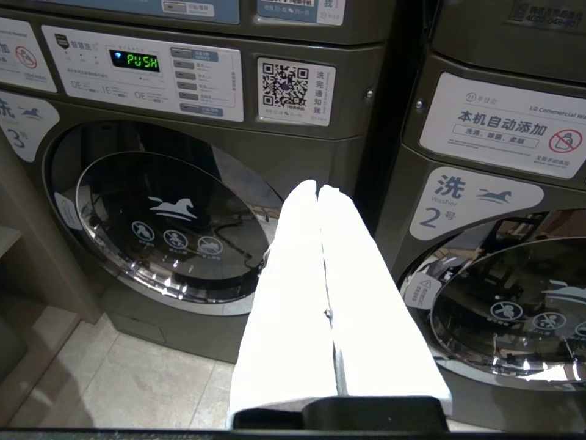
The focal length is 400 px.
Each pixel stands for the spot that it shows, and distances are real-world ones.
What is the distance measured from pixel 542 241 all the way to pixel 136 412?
3.564ft

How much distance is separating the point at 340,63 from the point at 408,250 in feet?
1.11

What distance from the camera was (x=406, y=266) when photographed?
714 millimetres

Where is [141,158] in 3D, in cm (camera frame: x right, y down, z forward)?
(-26.0, -10.7, 67.8)

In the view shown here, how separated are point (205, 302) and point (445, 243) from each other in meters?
0.56

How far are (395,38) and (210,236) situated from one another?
1.603ft

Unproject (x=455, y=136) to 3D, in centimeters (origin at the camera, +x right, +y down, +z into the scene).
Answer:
(20.5, -10.7, 51.3)

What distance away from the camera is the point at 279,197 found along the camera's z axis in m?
0.67

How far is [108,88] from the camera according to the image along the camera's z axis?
22.13 inches

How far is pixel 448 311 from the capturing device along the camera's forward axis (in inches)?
30.69

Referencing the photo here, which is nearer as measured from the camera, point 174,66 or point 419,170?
point 174,66

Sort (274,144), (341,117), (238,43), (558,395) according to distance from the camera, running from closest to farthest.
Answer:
(238,43) < (341,117) < (274,144) < (558,395)

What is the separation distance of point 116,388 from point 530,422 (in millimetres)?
1130

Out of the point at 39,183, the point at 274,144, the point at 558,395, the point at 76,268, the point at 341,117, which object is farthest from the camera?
the point at 76,268

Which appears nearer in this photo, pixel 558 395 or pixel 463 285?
pixel 463 285

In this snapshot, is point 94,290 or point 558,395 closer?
point 558,395

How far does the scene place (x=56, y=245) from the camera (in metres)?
0.96

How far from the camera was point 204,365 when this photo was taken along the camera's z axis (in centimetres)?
120.6

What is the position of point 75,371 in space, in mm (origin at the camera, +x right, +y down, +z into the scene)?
(-657, 456, 1178)

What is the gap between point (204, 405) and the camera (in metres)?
1.13

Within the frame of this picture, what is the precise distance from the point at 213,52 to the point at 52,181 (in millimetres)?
473

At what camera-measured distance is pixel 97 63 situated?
0.54 metres

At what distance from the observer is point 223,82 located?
525 mm
